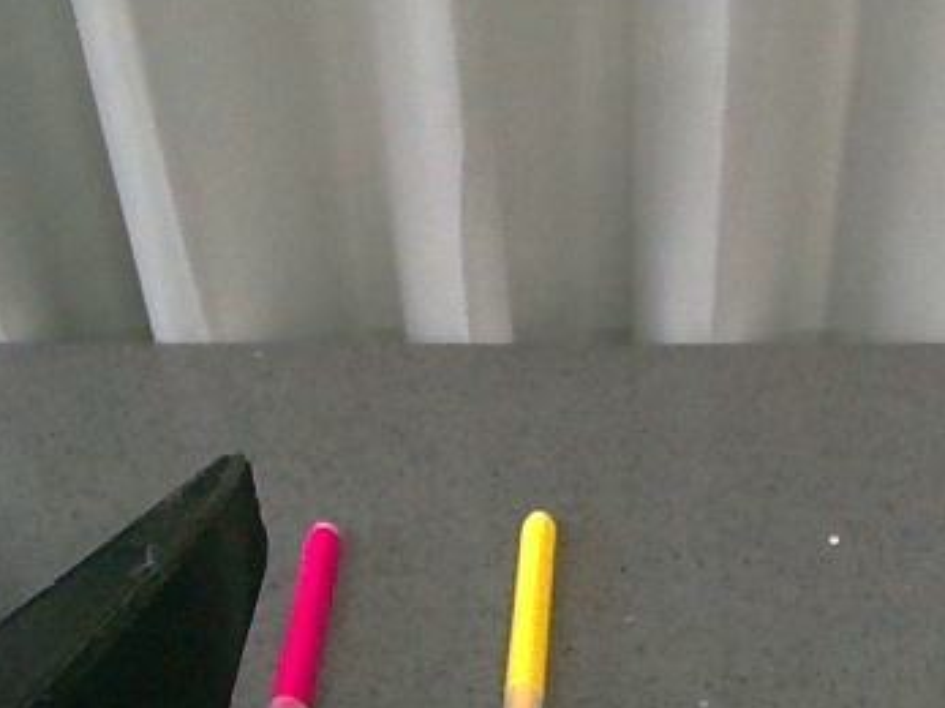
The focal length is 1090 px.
**By how much, and which way, is the pink pen seen at (306,638) off to the side of the gripper?
A. 12.8 centimetres left
B. 12.8 centimetres right**
A.

**How much up-down offset separates the pink pen seen at (306,638) from the TCP's approach line in the tool frame?
A. 28.6 centimetres down
B. 28.6 centimetres up**
A.

**Determine if the end effector, advanced 40 centimetres along its pointing direction, would still be short of the pink pen seen at (306,638).
A. No
B. Yes**
A.

